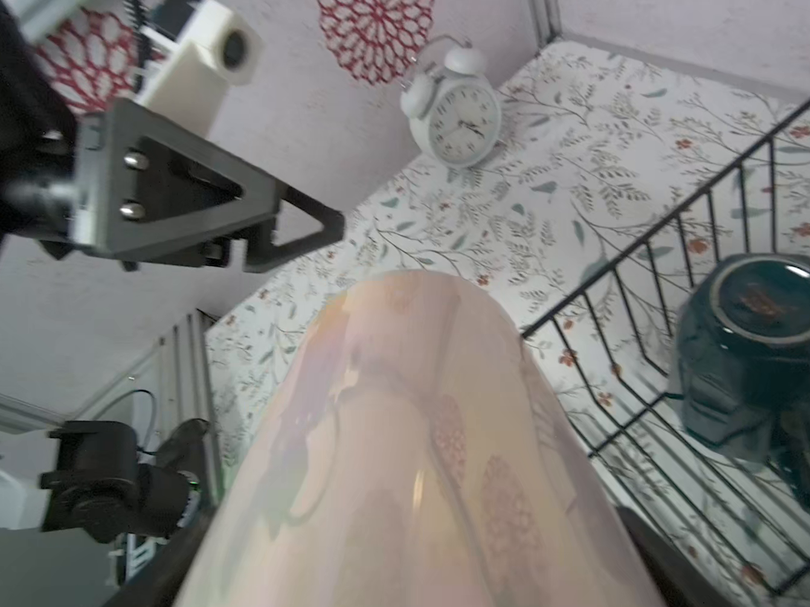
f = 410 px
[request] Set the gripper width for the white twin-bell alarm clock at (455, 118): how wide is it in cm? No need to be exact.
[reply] 11
